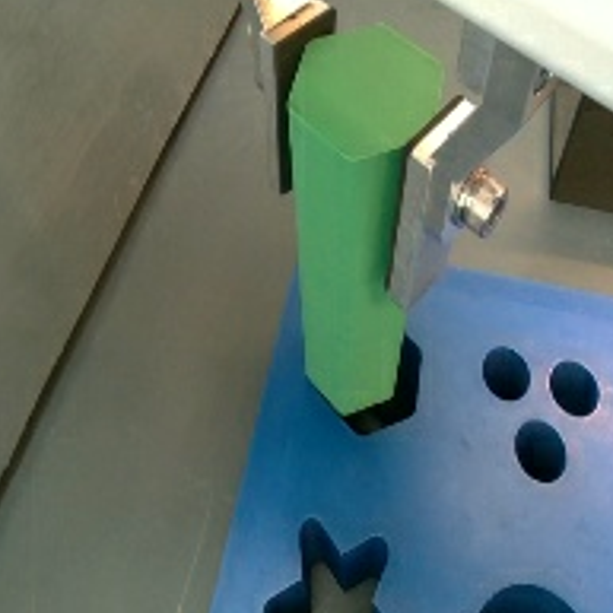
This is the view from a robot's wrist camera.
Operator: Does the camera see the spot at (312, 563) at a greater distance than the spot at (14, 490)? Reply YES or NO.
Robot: NO
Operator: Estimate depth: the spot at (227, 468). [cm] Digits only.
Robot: 24.3
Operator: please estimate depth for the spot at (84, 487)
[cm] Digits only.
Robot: 24.5
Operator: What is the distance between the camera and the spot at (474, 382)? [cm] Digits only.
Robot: 19.8
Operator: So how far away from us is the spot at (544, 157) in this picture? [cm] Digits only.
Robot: 31.6
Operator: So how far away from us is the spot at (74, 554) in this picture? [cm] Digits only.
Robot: 23.1
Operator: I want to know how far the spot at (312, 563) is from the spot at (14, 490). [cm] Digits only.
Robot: 15.2
